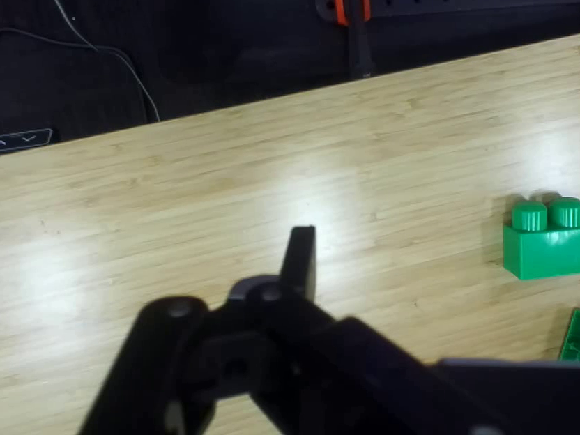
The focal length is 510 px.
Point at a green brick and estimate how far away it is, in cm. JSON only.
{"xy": [550, 235], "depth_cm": 40.3}
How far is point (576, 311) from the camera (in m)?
0.45
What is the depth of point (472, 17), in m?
1.13
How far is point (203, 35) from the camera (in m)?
1.05
